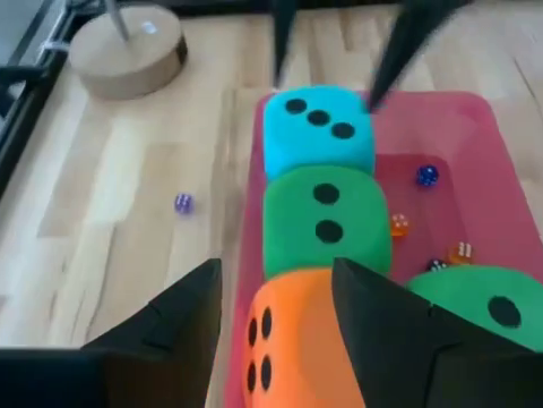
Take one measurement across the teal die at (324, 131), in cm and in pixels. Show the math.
Real size ≈ 7.8 cm
Endpoints: (263, 135), (371, 128)
Size in pixels = √((371 - 263)² + (135 - 128)²) = 108 px
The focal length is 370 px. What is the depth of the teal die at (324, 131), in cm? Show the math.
Distance from the camera = focal length · real size / size in pixels = 370 · 7.8 / 108 = 26.7 cm
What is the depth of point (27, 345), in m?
0.284
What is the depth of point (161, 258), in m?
0.313
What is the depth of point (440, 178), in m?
0.330
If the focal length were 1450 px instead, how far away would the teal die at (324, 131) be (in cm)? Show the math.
Distance from the camera = focal length · real size / size in pixels = 1450 · 7.8 / 108 = 104.7 cm
